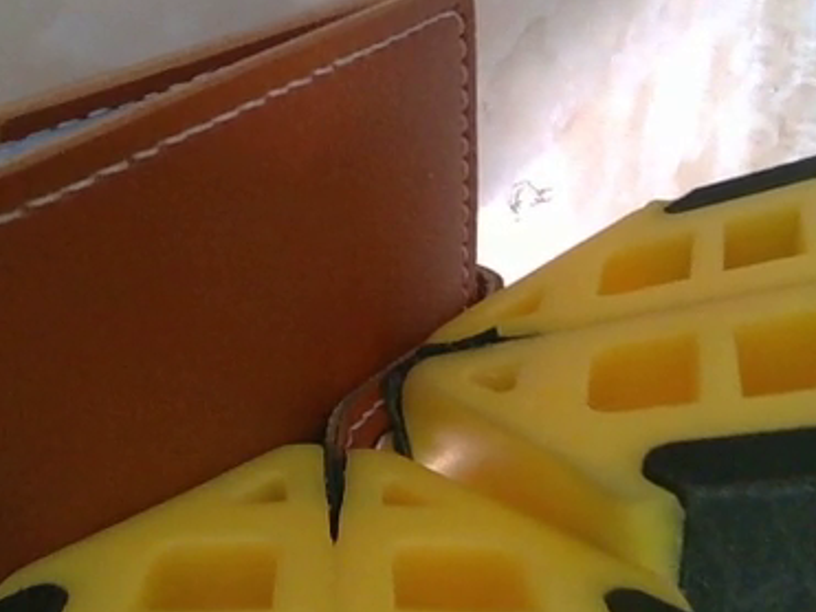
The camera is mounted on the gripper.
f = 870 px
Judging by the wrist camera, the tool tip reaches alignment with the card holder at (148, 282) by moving up.
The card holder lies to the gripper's left.
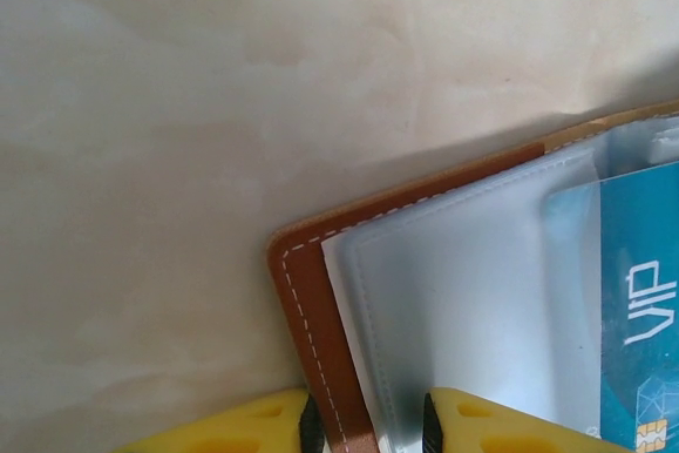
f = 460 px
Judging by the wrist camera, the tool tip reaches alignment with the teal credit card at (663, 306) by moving up.
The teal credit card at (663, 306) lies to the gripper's right.
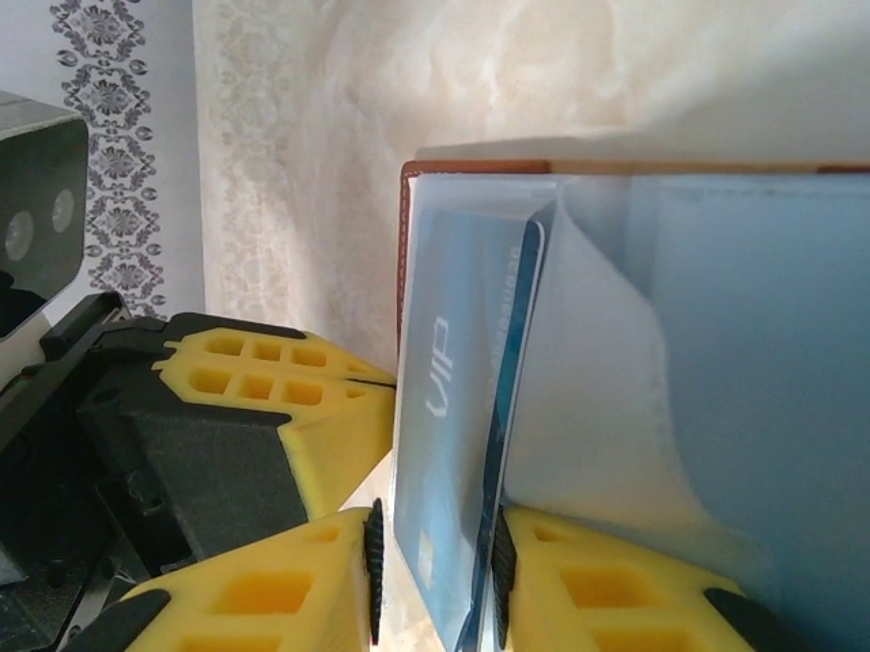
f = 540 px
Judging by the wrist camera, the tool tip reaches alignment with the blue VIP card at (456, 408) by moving up.
